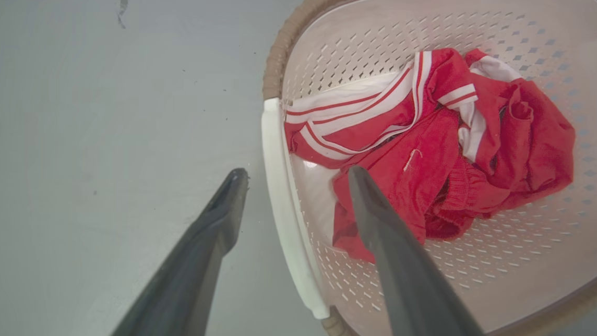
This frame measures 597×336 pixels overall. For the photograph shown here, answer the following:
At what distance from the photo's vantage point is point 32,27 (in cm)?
30.5

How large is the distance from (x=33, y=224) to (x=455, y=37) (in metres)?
0.53

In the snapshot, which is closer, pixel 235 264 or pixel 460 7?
pixel 460 7

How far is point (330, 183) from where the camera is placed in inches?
12.02

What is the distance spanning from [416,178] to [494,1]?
177 mm

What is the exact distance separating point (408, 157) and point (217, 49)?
0.879 ft

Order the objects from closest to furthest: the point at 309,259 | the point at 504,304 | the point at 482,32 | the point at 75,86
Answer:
the point at 309,259, the point at 504,304, the point at 482,32, the point at 75,86

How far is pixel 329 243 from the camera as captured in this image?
10.82 inches

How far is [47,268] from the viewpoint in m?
0.31

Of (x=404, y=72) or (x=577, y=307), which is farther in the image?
(x=404, y=72)

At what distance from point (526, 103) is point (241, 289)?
1.232ft

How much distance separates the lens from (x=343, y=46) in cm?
22.1

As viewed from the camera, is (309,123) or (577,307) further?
(309,123)

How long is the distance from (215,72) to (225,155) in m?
0.11

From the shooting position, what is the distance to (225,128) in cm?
32.1

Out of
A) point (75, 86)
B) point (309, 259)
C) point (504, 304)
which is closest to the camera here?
point (309, 259)

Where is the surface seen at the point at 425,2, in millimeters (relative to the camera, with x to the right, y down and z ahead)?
(105, -137, 200)

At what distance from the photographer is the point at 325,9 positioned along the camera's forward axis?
0.18 metres

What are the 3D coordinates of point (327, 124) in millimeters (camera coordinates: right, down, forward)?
(34, -50, 291)

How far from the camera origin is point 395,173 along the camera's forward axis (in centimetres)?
27.7

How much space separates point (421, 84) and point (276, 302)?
1.022ft

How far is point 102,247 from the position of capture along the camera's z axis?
313mm

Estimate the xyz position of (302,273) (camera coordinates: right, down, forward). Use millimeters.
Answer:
(2, 56, 136)
